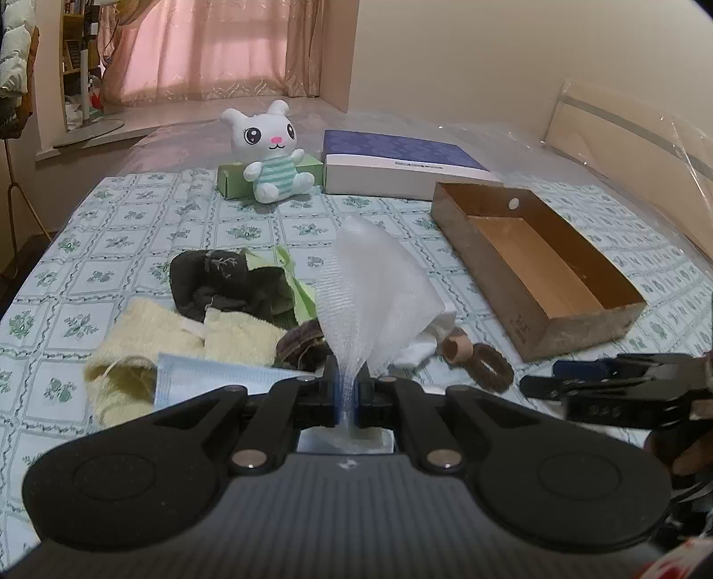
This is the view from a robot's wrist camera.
Question: At what distance from the camera does the green box near <232, 177> appear? A rough figure will do.
Answer: Depth: 53 cm.

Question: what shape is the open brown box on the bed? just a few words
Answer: rectangular, with an open top

Question: Which is nearer to the camera, would you say: the white plush bunny near <271, 150> or the spot at pixel <467, 344>?
Answer: The spot at pixel <467, 344> is the nearer one.

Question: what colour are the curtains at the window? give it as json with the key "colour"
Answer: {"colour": "pink"}

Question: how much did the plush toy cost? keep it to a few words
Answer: can't tell from the photo

Question: Need the closer of the spot at pixel <189, 268> and the spot near <179, 342> to the camera.
Answer: It's the spot near <179, 342>.

Question: What distance is the spot at pixel <91, 391> from the camera at? A rough figure will do.
Answer: Its depth is about 20 cm.

